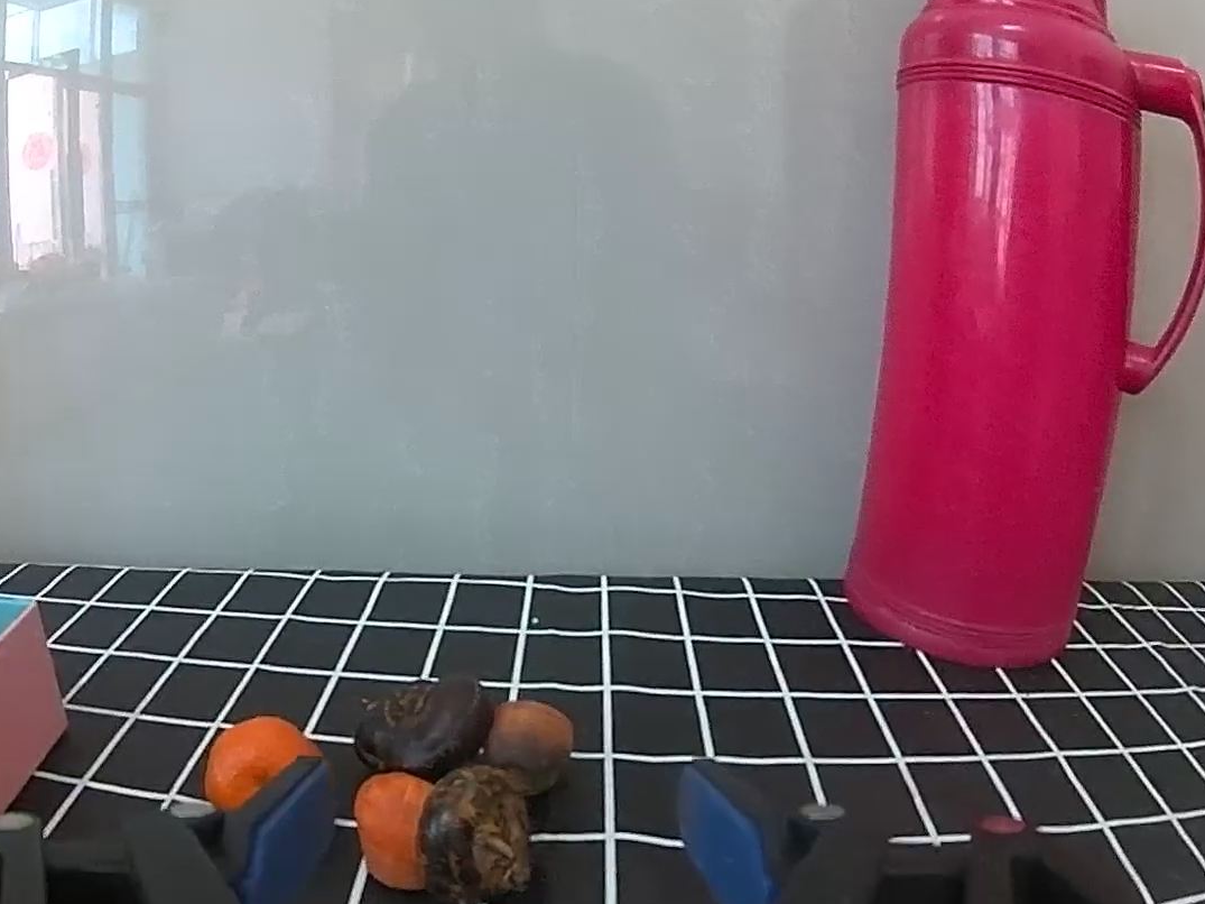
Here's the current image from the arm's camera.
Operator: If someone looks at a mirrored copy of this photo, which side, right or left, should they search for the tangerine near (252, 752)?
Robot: Right
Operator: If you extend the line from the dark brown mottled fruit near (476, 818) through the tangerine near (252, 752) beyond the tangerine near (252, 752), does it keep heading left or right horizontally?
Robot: Left
